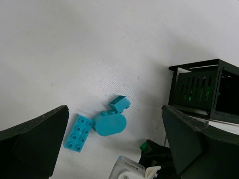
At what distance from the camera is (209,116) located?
0.27 meters

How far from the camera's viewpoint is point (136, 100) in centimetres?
35.5

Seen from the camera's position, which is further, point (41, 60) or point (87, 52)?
point (87, 52)

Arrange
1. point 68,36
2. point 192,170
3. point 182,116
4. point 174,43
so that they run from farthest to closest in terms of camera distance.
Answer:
point 174,43 → point 68,36 → point 182,116 → point 192,170

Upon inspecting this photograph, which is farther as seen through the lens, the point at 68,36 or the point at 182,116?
the point at 68,36

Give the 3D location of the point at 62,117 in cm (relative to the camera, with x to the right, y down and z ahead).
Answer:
(-4.9, 2.4, 13.8)

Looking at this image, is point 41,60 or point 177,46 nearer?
point 41,60

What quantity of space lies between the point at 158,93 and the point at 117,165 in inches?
8.53

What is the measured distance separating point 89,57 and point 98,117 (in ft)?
0.39

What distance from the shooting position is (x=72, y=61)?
299mm

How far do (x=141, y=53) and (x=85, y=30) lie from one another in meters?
0.13

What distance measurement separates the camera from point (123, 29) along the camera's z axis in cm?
34.1

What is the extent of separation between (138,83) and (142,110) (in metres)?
0.06

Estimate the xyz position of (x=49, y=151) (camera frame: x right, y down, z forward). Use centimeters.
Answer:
(-5.0, 4.5, 11.3)

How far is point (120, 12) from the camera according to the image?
0.34 m

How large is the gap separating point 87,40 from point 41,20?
8.4 centimetres

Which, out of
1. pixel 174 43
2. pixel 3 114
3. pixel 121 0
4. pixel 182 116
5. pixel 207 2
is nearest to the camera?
pixel 182 116

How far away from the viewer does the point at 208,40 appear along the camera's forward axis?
0.45 metres

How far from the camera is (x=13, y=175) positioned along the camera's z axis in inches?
2.97

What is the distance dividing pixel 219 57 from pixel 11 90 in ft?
1.73

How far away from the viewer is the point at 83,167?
1.017 ft

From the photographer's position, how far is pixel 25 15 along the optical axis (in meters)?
0.27

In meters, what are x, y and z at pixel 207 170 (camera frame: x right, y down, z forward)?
(0.041, 0.038, 0.072)
